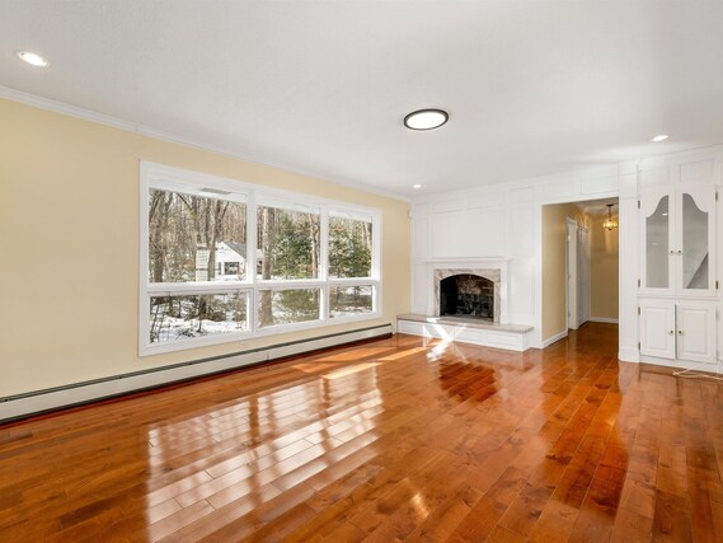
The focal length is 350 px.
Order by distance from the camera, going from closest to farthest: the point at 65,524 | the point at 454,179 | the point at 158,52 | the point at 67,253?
the point at 65,524, the point at 158,52, the point at 67,253, the point at 454,179

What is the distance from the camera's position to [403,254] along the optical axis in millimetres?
6937

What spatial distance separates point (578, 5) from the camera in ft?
6.49

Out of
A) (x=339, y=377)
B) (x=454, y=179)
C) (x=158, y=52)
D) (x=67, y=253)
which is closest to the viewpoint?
(x=158, y=52)

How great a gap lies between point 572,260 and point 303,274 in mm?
5450

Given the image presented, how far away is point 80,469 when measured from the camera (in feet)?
6.91

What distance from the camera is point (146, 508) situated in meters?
1.77

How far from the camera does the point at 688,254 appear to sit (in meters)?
4.44

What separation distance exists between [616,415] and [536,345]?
2.54 metres

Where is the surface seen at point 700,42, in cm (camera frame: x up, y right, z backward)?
(144, 213, -233)

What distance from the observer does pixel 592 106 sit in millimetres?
3167

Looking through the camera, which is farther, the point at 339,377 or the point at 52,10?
the point at 339,377

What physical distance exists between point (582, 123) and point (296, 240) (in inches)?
143

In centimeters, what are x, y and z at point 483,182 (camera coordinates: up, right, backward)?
(145, 197, -584)

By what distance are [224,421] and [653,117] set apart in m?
4.72

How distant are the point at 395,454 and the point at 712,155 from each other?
4972mm

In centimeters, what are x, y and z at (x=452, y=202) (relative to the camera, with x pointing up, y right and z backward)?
(125, 165, -650)

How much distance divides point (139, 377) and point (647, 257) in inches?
241

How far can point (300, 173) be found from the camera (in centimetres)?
504

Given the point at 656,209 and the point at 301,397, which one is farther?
the point at 656,209

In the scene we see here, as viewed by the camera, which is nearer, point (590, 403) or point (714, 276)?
point (590, 403)

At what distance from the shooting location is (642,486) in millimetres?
2082

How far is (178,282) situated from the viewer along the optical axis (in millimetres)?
3806
